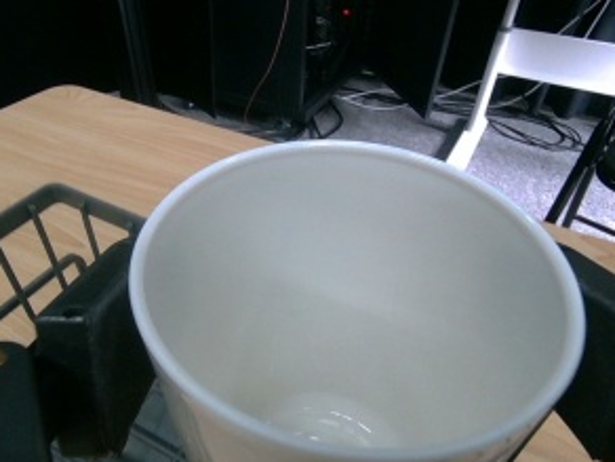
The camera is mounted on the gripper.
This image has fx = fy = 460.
Depth reading at the surface at (x=310, y=266) in metres? Roughly is fine. Leave out the unit.
0.1
How far is the surface at (x=559, y=60) to the surface at (x=310, y=266) in metres? Roughly is fine. Leave out the unit.
1.7
farther from camera: the surface at (x=72, y=112) or the surface at (x=232, y=91)?
surface at (x=232, y=91)
Where along the depth axis is the surface at (x=133, y=95), counting from the camera in metres? Roughly is fine. Leave out the unit.
1.4
What is the Euclidean distance between the surface at (x=72, y=112) and the surface at (x=232, y=91) in metres? Roughly is fine. Leave out the unit.
1.0
From the camera, how far is the surface at (x=194, y=68) in metres? Roughly is fine. Leave out the unit.
1.4
I'd like the distance from the camera to the surface at (x=559, y=60). Use metres. Roughly is fine. Leave out the unit.
1.5
